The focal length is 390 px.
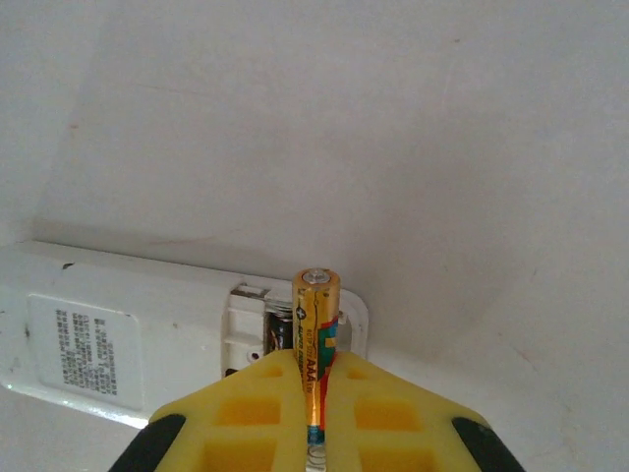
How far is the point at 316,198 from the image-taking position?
4.10 inches

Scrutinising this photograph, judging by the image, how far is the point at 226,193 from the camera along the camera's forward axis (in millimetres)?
112

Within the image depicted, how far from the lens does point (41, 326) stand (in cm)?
11.7

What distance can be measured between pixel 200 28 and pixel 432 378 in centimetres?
11.4

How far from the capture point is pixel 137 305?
0.107m

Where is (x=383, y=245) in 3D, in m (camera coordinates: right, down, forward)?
(0.019, 0.002, 0.101)

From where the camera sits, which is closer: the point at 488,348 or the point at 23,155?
the point at 488,348

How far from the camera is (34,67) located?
0.402 feet

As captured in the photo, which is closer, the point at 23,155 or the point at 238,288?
the point at 238,288

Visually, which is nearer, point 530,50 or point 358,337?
point 530,50

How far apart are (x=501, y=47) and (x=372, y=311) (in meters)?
0.071

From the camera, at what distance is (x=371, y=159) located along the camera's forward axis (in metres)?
0.098

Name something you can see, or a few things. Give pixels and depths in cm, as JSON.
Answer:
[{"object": "remote", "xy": [118, 339], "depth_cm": 11.0}, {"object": "battery", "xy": [316, 315], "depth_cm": 7.9}]

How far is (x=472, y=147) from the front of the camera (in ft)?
0.299

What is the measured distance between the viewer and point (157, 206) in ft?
0.390

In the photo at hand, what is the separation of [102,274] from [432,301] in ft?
0.302

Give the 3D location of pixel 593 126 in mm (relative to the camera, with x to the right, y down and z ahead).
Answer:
(61, -24, 84)

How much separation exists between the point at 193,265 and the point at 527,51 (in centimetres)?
10.4
